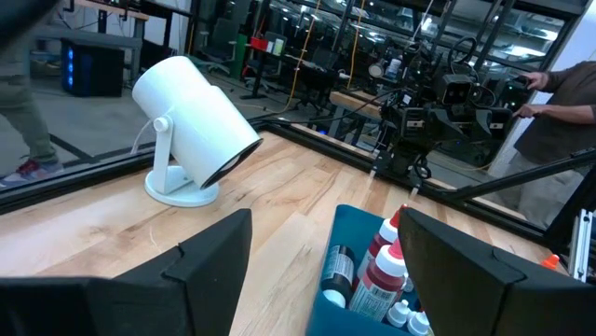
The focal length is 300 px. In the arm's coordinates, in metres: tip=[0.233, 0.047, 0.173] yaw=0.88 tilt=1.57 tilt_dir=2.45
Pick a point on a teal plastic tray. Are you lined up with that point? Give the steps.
Teal plastic tray: pixel (357, 224)
Going straight down, the gripper lands: below the image
Gap right in the image ≈ 0.107 m
Gap up in the image ≈ 0.261 m
Image right, in the arm's axes = (cos(yaw), sin(yaw)) = (cos(0.88), sin(0.88)) = (0.637, 0.771)
Image up, in the arm's axes = (-sin(yaw), cos(yaw)) = (-0.771, 0.637)
Move = gap right × image right + gap up × image up = 0.107 × (0.637, 0.771) + 0.261 × (-0.771, 0.637) = (-0.133, 0.249) m
Goal = tip + move = (0.233, 0.047) + (-0.133, 0.249) = (0.100, 0.296) m
Length of the move = √((-0.133)² + 0.249²) = 0.282 m
Lined up (within 0.02 m)? 0.282 ≥ 0.02, so no
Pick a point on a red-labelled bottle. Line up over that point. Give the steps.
Red-labelled bottle: pixel (377, 294)
Going straight down, the gripper lands: below the image
Gap right in the image ≈ 0.104 m
Gap up in the image ≈ 0.129 m
Image right, in the arm's axes = (cos(yaw), sin(yaw)) = (cos(0.88), sin(0.88)) = (0.637, 0.771)
Image up, in the arm's axes = (-sin(yaw), cos(yaw)) = (-0.771, 0.637)
Move = gap right × image right + gap up × image up = 0.104 × (0.637, 0.771) + 0.129 × (-0.771, 0.637) = (-0.033, 0.162) m
Goal = tip + move = (0.233, 0.047) + (-0.033, 0.162) = (0.200, 0.209) m
Length of the move = √((-0.033)² + 0.162²) = 0.165 m
Already lined up (within 0.02 m)? 0.165 ≥ 0.02, so no
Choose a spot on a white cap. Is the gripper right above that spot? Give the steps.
White cap: pixel (398, 312)
Going straight down, the gripper lands: below the image
Gap right in the image ≈ 0.136 m
Gap up in the image ≈ 0.134 m
Image right, in the arm's axes = (cos(yaw), sin(yaw)) = (cos(0.88), sin(0.88)) = (0.637, 0.771)
Image up, in the arm's axes = (-sin(yaw), cos(yaw)) = (-0.771, 0.637)
Move = gap right × image right + gap up × image up = 0.136 × (0.637, 0.771) + 0.134 × (-0.771, 0.637) = (-0.017, 0.190) m
Goal = tip + move = (0.233, 0.047) + (-0.017, 0.190) = (0.216, 0.237) m
Length of the move = √((-0.017)² + 0.190²) = 0.191 m
Lined up (within 0.02 m)? 0.191 ≥ 0.02, so no
